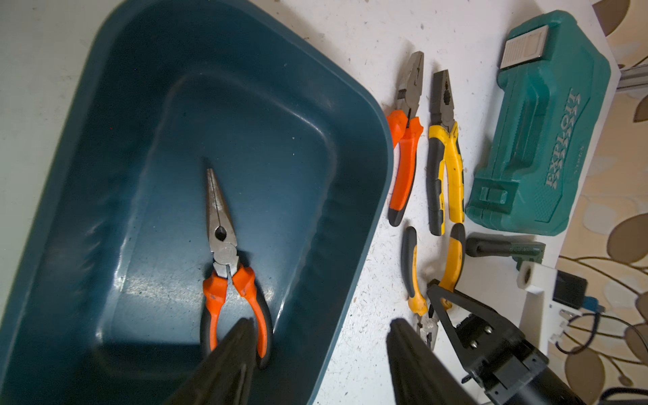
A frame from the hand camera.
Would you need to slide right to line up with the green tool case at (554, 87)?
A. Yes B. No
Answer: A.
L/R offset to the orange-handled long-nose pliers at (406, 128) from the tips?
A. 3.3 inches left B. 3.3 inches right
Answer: B.
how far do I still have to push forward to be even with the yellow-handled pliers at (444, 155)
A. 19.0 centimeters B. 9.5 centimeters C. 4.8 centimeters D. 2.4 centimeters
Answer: A.
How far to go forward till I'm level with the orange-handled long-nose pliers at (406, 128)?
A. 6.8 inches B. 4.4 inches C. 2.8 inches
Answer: A.
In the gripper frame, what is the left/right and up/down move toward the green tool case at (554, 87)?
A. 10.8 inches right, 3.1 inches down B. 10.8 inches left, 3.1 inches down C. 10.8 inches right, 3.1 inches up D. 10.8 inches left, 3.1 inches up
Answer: C.
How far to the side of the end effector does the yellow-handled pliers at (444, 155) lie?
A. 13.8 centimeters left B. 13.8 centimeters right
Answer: B.
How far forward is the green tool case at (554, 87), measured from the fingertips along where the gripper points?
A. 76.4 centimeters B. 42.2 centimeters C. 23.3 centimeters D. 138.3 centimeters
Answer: C.
